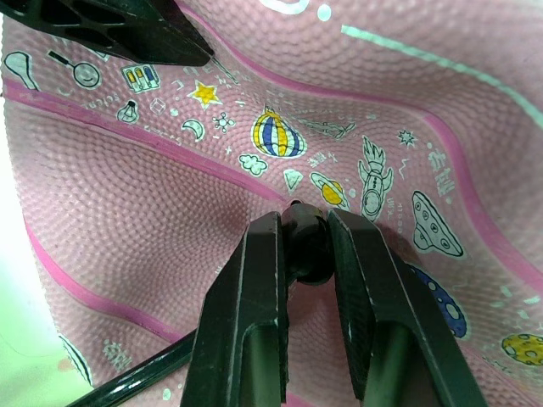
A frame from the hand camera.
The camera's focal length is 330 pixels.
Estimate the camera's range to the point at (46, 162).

About 9.2 cm

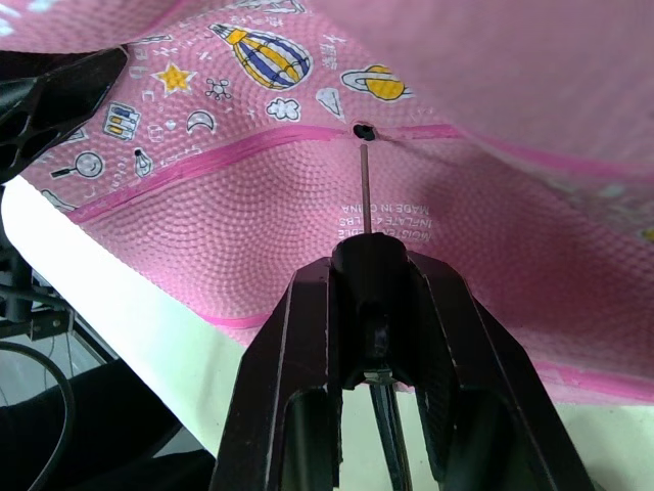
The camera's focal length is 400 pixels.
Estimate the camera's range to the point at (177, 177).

About 11.9 cm

